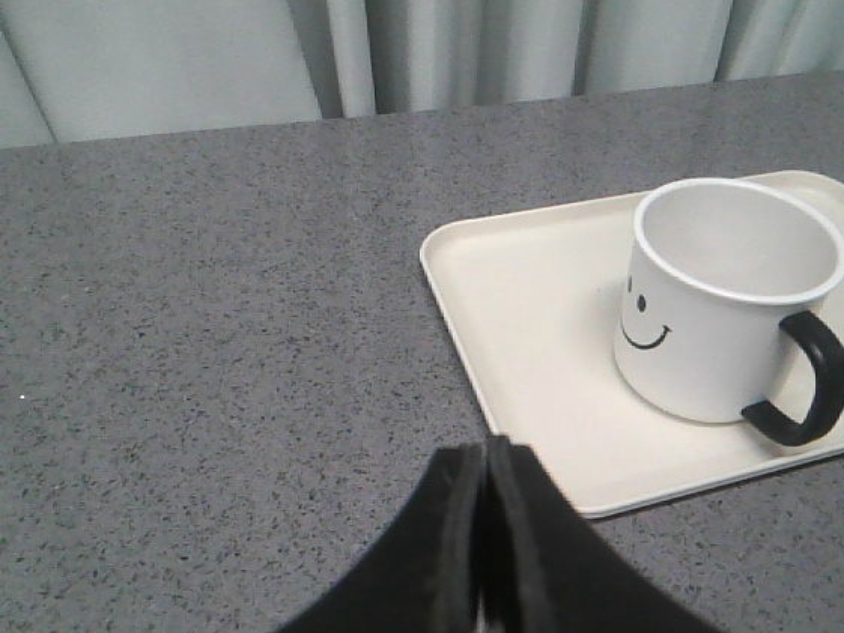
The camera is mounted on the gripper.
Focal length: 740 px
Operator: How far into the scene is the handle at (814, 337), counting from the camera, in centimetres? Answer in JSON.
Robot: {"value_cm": 29.3}
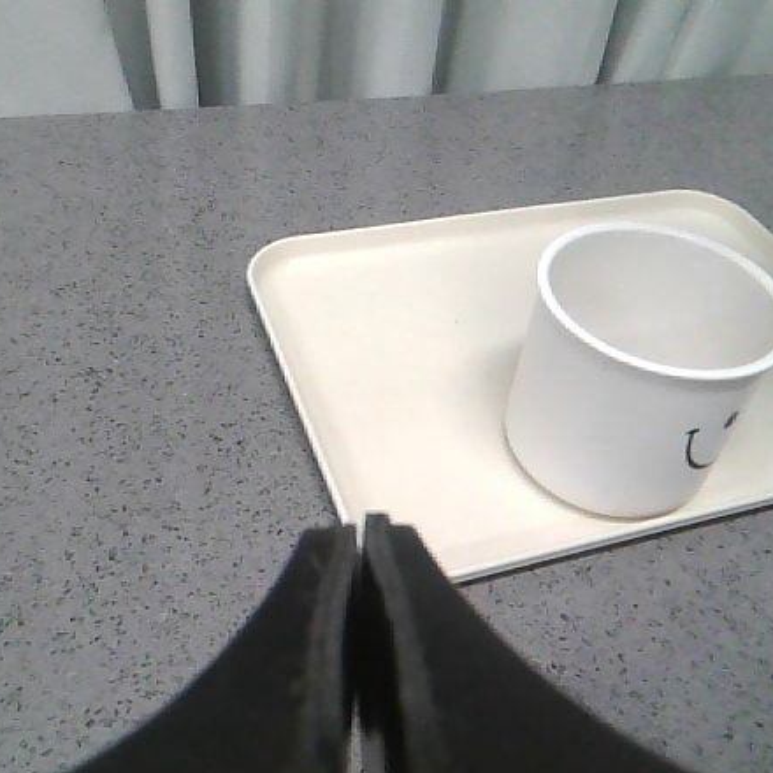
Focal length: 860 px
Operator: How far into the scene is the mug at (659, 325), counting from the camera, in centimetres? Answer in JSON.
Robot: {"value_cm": 37.1}
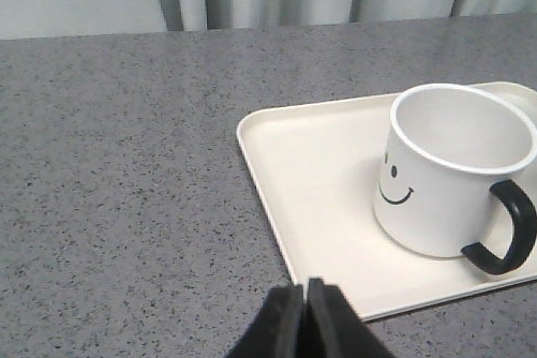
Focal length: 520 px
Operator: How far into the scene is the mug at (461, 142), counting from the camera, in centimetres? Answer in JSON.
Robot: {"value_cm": 37.1}
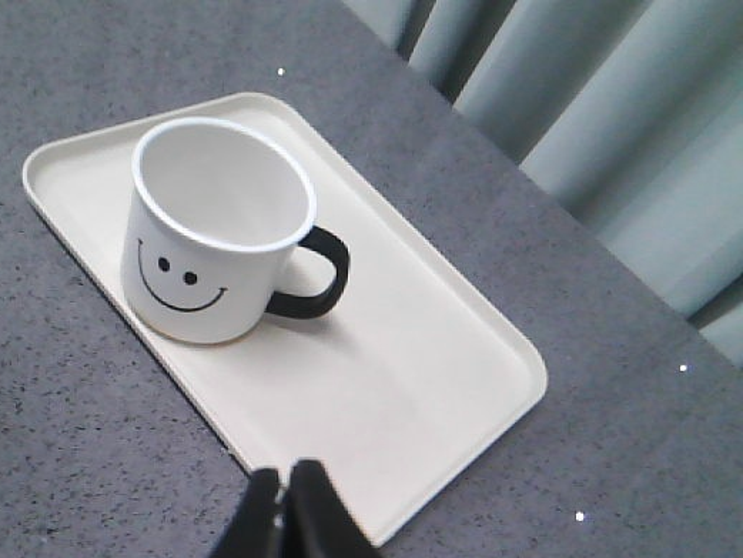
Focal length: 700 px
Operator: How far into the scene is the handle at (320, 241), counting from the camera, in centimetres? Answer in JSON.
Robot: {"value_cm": 36.6}
